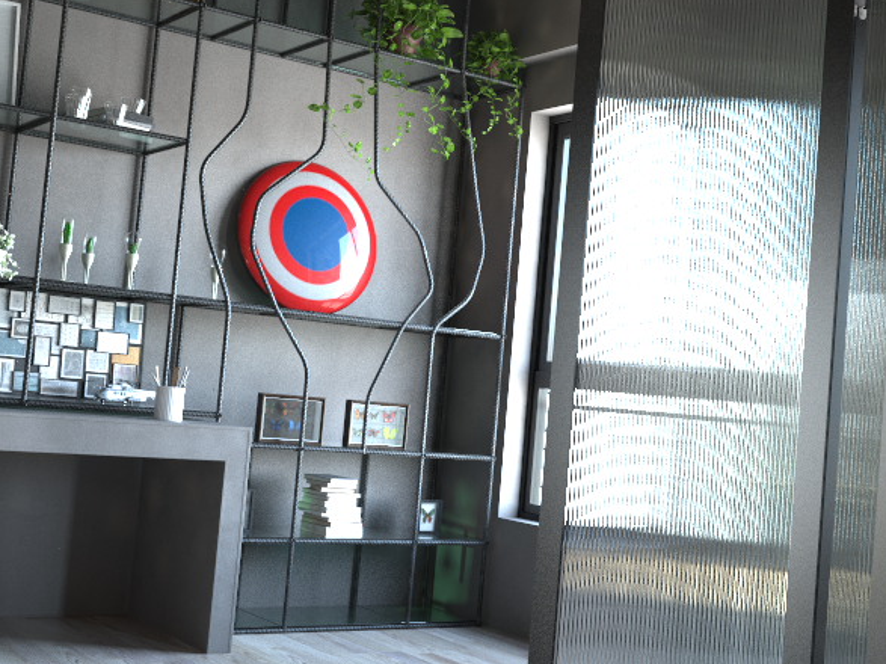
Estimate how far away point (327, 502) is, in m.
6.089
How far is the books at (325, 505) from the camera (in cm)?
609.4
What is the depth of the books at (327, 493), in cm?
610.0
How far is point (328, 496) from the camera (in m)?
6.092
